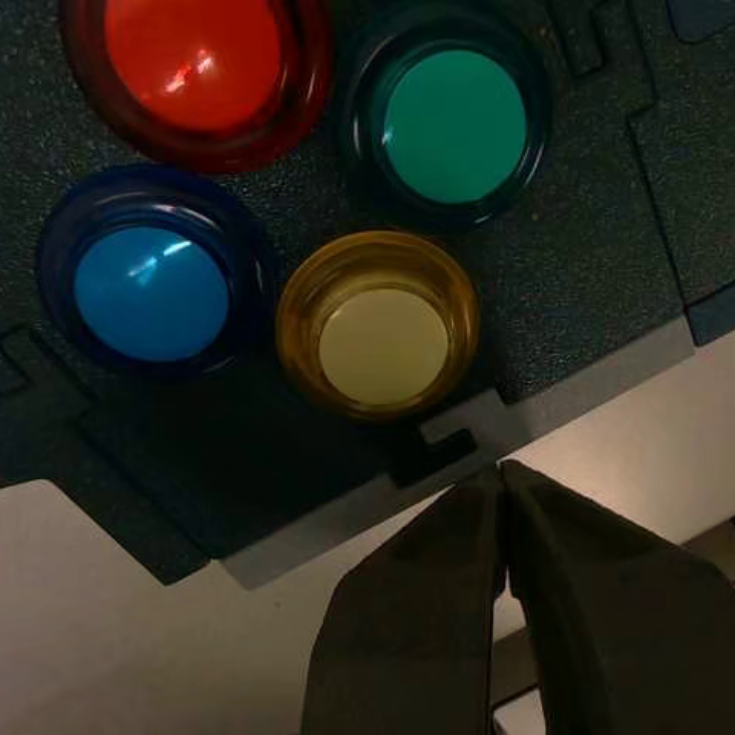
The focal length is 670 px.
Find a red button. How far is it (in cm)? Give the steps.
Position in the image: (195, 58)
Opposite edges: (81, 86), (329, 86)
Apparent span = 329 - 81 = 248 px
True span ≈ 3.0 cm
Distance from the camera = focal length × true span / apparent span = 670 × 3.0 / 248 = 8.1 cm
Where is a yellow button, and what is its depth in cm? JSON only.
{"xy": [383, 342], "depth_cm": 10.2}
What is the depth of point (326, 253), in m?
0.101
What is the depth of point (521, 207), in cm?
10.6
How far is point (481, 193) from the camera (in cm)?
9.5
